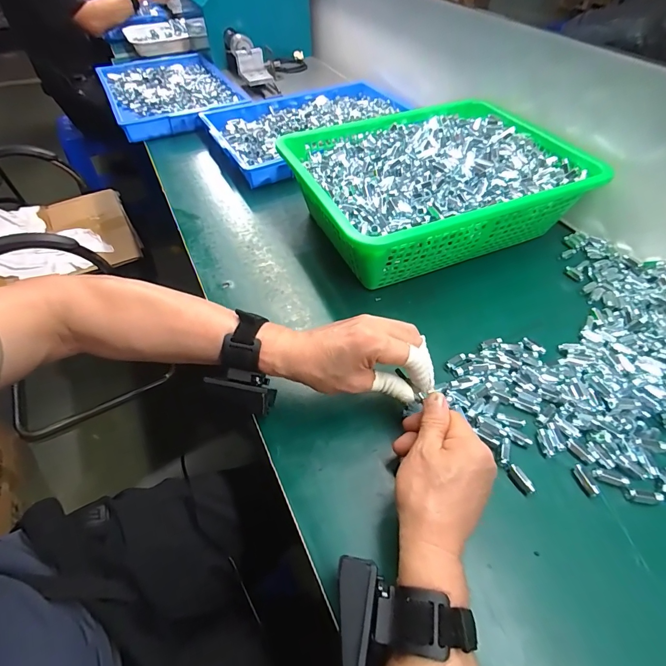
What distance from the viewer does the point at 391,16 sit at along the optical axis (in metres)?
0.793

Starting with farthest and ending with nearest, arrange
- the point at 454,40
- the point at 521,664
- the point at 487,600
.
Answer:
1. the point at 454,40
2. the point at 487,600
3. the point at 521,664

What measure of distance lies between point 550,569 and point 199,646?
0.386 metres

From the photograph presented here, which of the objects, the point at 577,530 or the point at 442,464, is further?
the point at 577,530

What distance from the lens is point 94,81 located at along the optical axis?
131.8 cm

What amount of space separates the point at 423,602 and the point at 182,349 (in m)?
0.278

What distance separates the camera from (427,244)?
0.469 metres

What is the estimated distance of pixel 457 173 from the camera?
53.8 cm

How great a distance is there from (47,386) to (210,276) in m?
1.021

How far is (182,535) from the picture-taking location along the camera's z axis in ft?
1.489

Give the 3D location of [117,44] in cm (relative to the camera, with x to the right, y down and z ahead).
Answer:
(-72.9, -97.8, 129.4)

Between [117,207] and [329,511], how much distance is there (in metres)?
1.160

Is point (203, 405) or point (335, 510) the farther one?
point (203, 405)

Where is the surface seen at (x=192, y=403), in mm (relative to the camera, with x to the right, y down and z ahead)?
(-465, 233, 1260)

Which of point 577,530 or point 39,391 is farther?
point 39,391

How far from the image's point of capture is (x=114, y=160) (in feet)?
5.751

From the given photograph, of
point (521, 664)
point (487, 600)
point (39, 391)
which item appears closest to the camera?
point (521, 664)

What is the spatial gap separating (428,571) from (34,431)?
136.0cm

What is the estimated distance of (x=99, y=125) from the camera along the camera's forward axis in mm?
1455

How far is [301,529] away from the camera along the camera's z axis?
34.1 cm

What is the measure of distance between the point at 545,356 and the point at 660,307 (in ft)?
0.558

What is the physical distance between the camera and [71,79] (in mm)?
1342

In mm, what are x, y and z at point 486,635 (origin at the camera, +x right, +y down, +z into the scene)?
(117, 231, 292)
